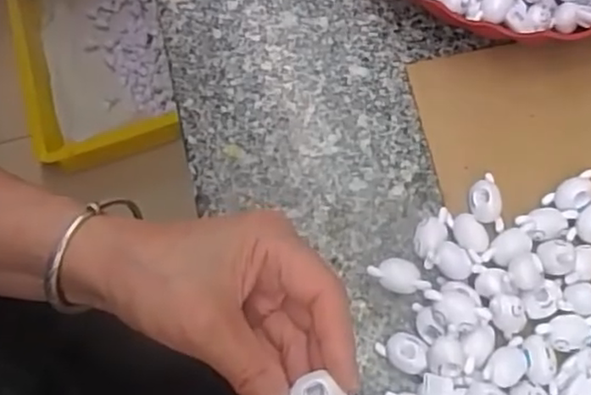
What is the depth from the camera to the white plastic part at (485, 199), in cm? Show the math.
Opposite edges: (485, 175), (485, 224)
Real size across the line of sight ≈ 2.8 cm
Size in the image = 224 − 175 = 49 px
Focal length ≈ 640 px
Depth = focal length × real size / size in the image = 640 × 2.8 / 49 = 36.6 cm
